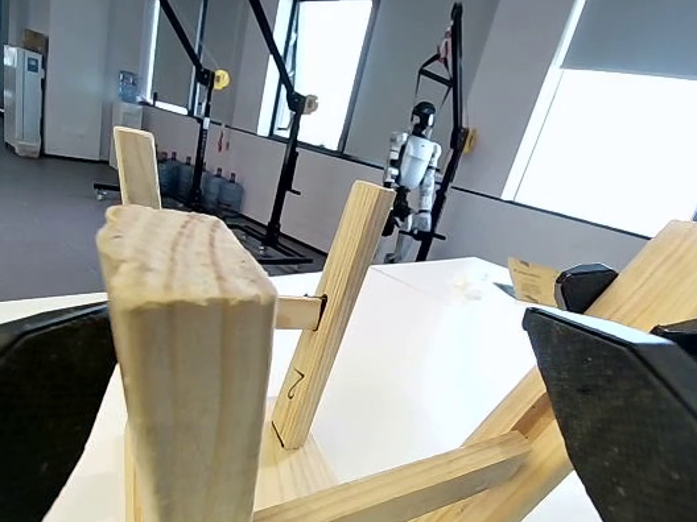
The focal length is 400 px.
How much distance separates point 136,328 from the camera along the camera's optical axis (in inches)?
2.85

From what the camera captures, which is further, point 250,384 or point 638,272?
point 638,272

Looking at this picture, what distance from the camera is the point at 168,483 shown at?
0.254ft

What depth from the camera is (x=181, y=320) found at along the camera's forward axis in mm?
72

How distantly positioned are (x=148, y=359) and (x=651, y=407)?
0.274 feet

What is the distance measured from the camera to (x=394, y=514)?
132 millimetres

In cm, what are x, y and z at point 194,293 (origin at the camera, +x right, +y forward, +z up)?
(-2.8, 7.3, -0.6)

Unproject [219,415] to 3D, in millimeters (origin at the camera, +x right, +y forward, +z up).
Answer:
(-25, 77, -30)

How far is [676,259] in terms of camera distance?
16.3 cm

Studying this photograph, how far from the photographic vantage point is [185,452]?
77 mm

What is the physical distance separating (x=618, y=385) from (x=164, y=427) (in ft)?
0.266

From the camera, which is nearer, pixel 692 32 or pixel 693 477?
pixel 693 477

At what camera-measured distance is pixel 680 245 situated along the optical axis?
165 mm

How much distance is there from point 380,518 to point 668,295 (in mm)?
138

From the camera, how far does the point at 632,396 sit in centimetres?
6.4

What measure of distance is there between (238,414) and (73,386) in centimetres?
2.9

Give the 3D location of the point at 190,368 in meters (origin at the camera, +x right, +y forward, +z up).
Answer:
(-0.029, 0.073, -0.020)

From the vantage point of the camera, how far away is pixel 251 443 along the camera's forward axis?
0.081 m

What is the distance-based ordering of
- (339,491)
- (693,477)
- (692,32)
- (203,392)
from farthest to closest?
(692,32)
(339,491)
(203,392)
(693,477)

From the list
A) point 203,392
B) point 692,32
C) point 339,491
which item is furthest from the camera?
point 692,32

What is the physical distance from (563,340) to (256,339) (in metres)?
0.060

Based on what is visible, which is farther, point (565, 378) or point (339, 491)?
point (339, 491)

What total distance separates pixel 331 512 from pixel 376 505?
1.6cm
